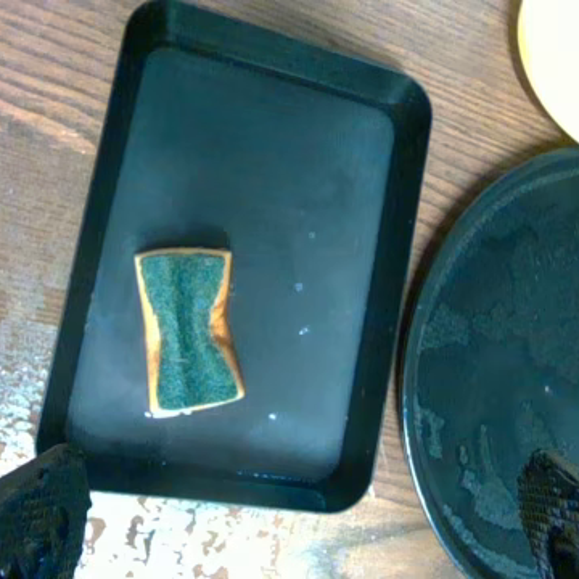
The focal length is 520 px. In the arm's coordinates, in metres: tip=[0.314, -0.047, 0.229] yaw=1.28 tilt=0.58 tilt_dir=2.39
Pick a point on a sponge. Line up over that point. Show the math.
Sponge: pixel (195, 383)
Where the gripper would land: (198, 370)
Gap right in the image ≈ -0.002 m
Gap up in the image ≈ -0.008 m
Image right, in the arm's axes = (cos(yaw), sin(yaw)) = (cos(1.28), sin(1.28)) = (0.287, 0.958)
Image up, in the arm's axes = (-sin(yaw), cos(yaw)) = (-0.958, 0.287)
Move = gap right × image right + gap up × image up = -0.002 × (0.287, 0.958) + (-0.008) × (-0.958, 0.287) = (0.007, -0.004) m
Target = tip + move = (0.314, -0.047) + (0.007, -0.004) = (0.321, -0.051) m
Length of the move = √(0.007² + (-0.004)²) = 0.008 m
Lined up to begin with (within 0.02 m)? 0.008 < 0.02, so yes
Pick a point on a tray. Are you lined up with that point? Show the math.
Tray: pixel (266, 135)
Where the gripper would land: (198, 370)
Gap right in the image ≈ 0.042 m
Gap up in the image ≈ 0.147 m
Image right, in the arm's axes = (cos(yaw), sin(yaw)) = (cos(1.28), sin(1.28)) = (0.287, 0.958)
Image up, in the arm's axes = (-sin(yaw), cos(yaw)) = (-0.958, 0.287)
Move = gap right × image right + gap up × image up = 0.042 × (0.287, 0.958) + 0.147 × (-0.958, 0.287) = (-0.129, 0.082) m
Target = tip + move = (0.314, -0.047) + (-0.129, 0.082) = (0.185, 0.035) m
Length of the move = √((-0.129)² + 0.082²) = 0.153 m
Lined up (within 0.02 m)? 0.153 ≥ 0.02, so no
